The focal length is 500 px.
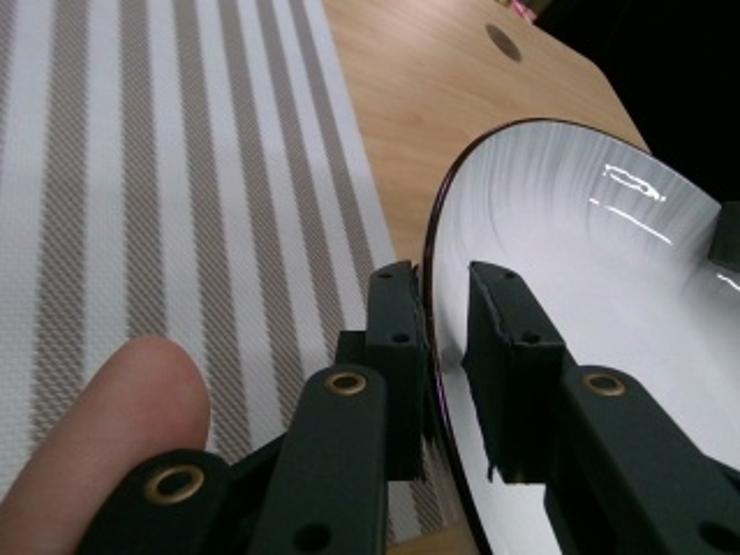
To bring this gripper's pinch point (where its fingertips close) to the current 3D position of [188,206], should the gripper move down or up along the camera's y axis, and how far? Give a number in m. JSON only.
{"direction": "up", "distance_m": 0.034}

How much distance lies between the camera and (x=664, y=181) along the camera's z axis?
193mm

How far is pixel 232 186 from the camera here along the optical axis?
206mm

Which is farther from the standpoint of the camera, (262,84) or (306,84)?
(306,84)

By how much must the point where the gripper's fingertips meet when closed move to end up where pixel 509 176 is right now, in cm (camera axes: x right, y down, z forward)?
(3.1, -4.1, 5.4)

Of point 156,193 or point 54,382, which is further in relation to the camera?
point 156,193

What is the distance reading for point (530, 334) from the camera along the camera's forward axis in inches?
3.03

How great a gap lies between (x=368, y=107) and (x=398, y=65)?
0.067m

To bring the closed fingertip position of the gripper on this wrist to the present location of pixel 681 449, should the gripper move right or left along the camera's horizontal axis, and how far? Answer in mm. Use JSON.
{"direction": "right", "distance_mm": 20}

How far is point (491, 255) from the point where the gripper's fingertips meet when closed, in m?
0.063

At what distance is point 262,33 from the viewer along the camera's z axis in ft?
0.877

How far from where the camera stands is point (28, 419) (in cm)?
13.2

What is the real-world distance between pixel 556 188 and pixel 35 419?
0.574 feet

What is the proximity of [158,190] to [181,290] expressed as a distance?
40 mm

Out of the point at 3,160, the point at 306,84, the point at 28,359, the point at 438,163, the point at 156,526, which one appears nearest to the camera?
the point at 156,526

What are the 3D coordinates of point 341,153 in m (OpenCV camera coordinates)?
(-0.014, -0.063, 0.256)

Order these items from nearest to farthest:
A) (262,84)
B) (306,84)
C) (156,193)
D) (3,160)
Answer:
(3,160)
(156,193)
(262,84)
(306,84)

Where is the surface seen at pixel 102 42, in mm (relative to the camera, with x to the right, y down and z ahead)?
(-105, -93, 204)

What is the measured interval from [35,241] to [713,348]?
246mm

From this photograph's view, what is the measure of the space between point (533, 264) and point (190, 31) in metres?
0.188

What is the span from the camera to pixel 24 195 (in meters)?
0.158

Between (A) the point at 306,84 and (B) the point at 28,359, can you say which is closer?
(B) the point at 28,359

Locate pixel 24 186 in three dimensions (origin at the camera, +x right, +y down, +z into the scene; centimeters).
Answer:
(-10.6, -2.8, 16.0)

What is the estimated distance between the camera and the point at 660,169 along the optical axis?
19.2 centimetres

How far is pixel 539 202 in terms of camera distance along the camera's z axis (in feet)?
0.586

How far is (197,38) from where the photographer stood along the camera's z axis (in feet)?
0.778

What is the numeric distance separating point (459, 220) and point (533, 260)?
1.81 inches
